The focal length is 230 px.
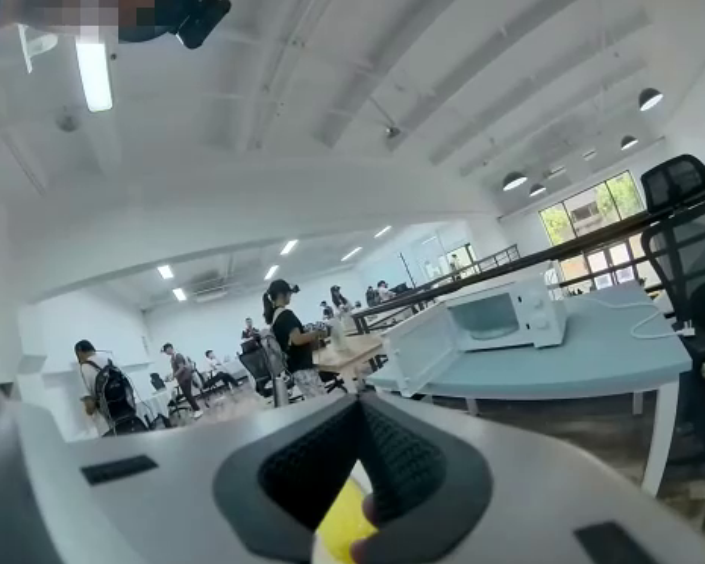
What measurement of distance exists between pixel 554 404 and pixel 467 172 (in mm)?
5750

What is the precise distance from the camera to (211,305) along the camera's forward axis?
5708mm

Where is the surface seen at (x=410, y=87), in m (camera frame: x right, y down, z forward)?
(0.806, -2.817, 2.660)

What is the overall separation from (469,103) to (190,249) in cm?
500.4

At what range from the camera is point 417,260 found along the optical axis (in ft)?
18.167

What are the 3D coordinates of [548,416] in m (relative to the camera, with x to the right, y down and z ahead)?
(1.235, 0.859, 1.053)

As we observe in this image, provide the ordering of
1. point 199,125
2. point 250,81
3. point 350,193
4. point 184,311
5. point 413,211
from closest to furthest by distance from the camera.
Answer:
point 250,81, point 199,125, point 350,193, point 413,211, point 184,311

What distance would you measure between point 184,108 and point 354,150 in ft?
9.239

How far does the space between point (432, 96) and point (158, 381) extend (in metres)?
8.038

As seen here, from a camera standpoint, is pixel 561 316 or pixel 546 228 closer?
pixel 561 316

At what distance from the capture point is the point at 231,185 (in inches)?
100.30

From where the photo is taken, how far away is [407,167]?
4589 millimetres

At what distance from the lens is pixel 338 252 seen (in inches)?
230.22

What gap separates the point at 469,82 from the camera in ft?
8.754

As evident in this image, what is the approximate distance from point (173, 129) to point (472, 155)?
593.1 centimetres

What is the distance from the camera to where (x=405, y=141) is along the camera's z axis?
13.498ft

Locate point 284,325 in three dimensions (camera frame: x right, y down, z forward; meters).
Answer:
(-0.624, 0.394, 2.035)

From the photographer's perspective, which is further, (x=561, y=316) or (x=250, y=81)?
(x=250, y=81)

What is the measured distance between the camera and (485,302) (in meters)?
0.817

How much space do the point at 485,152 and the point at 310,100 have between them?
4497 millimetres

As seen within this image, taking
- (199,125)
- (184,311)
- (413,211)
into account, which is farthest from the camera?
(184,311)

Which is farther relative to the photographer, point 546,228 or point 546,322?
point 546,228

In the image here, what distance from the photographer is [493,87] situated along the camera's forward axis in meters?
2.931
